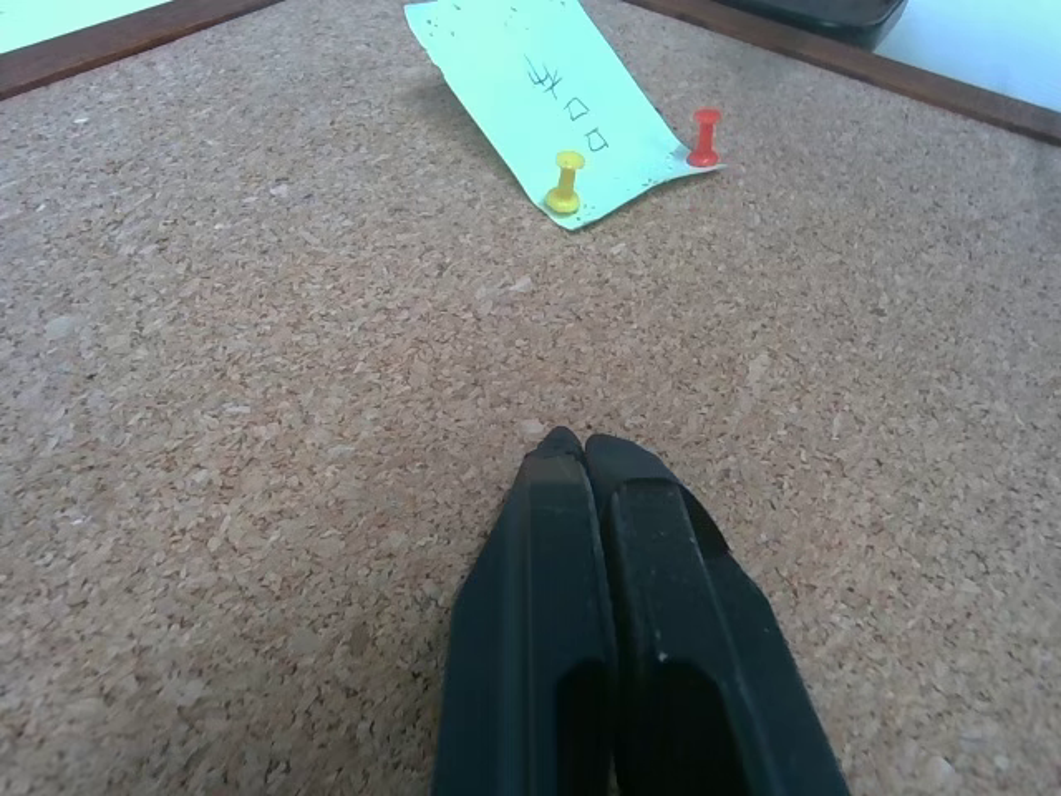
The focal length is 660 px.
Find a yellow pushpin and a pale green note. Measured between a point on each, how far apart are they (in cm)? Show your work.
Yellow pushpin: at (561, 199), depth ≈ 14.7 cm
Pale green note: at (528, 65), depth ≈ 16.3 cm
Difference in the image plane ≈ 4.0 cm
Depth difference = 16.3 - 14.7 = 1.6 cm
Total distance = √(difference in the image plane² + depth difference²) = √(4.0² + 1.6²) = 4.3 cm
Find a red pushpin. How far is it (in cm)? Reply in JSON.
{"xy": [702, 156], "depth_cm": 16.5}
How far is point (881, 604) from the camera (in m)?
0.096
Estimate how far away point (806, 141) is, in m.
0.180
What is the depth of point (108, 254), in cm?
12.9
